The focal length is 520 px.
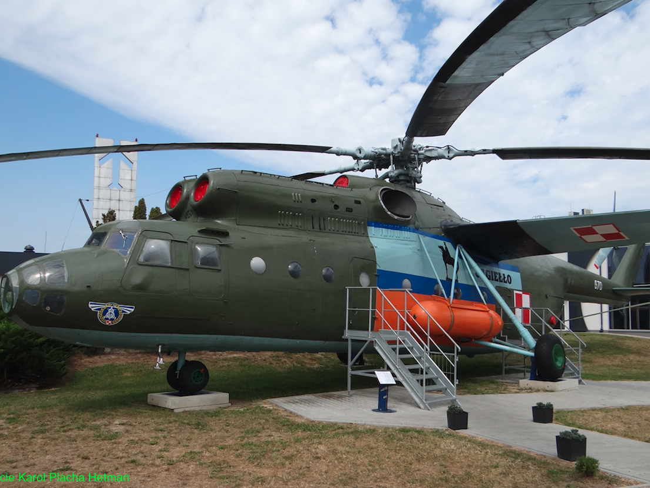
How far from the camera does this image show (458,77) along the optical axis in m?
8.83

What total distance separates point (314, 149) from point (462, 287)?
6133 mm

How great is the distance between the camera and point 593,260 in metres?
24.3

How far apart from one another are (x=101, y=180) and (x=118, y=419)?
36.4 m

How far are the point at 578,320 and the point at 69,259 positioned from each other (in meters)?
38.0

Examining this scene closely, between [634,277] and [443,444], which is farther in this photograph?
[634,277]

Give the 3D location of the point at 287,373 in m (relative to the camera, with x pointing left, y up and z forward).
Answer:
(1.25, -4.29, 17.31)

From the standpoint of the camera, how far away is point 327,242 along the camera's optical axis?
12548mm

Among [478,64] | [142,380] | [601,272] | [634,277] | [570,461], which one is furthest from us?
[601,272]

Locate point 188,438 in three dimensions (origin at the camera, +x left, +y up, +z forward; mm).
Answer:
(2144, -3057, 8244)

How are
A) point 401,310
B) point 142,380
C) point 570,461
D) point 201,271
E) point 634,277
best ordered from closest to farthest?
point 570,461
point 201,271
point 401,310
point 142,380
point 634,277

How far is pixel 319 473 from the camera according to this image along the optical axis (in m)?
6.42

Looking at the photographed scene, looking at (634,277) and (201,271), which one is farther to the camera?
(634,277)

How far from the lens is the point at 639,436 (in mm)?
8567

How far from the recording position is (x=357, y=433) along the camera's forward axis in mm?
8303

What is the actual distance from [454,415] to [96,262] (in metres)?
6.90

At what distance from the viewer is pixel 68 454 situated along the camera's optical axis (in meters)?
7.37

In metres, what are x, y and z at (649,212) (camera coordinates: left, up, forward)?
(-7.41, 0.73, 11.69)

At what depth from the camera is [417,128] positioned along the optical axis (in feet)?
36.8

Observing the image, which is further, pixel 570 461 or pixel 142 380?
pixel 142 380

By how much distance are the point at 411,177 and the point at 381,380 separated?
6.43 m

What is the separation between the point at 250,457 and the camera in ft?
23.3

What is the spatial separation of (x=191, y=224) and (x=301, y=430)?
4.86m
